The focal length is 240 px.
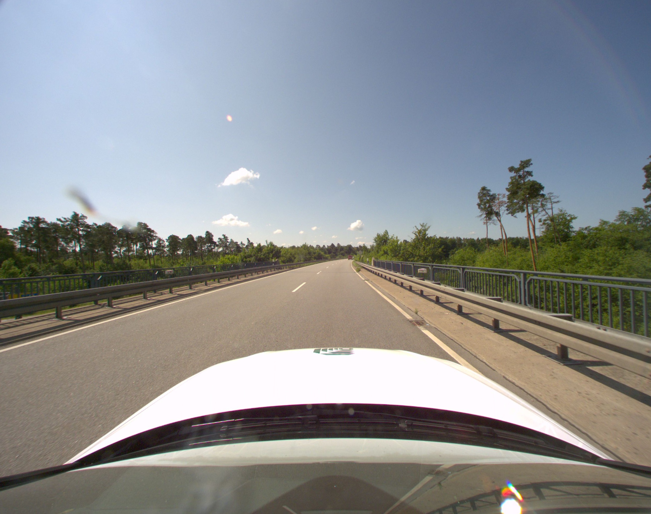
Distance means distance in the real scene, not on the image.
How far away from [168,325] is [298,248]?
62988 mm

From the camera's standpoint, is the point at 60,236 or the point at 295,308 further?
the point at 60,236

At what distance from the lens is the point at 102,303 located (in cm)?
802

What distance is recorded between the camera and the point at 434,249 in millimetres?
30343

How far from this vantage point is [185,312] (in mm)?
6781

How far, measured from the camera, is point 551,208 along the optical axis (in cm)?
5875

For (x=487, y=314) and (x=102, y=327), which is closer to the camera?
(x=487, y=314)

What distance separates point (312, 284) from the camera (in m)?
13.7

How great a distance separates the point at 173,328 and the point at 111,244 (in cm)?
8946

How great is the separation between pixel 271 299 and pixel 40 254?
98.5 m

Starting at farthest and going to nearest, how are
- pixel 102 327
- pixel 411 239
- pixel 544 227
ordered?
1. pixel 544 227
2. pixel 411 239
3. pixel 102 327

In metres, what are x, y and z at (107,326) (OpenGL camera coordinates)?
(-4.94, -1.56, -5.41)

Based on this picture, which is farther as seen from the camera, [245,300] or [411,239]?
[411,239]

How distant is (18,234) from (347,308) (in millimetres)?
118621

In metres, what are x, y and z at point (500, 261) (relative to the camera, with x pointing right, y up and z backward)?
(32.08, -1.18, -45.80)

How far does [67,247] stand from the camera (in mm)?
76472

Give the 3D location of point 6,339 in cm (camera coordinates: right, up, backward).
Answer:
(-598, -154, -450)

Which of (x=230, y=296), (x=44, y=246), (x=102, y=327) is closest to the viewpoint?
(x=102, y=327)

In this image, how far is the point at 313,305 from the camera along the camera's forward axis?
7.69 m

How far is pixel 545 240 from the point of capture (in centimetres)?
6683

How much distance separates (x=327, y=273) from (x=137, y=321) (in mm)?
18241

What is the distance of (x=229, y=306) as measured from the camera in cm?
778

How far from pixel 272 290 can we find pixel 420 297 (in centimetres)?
663
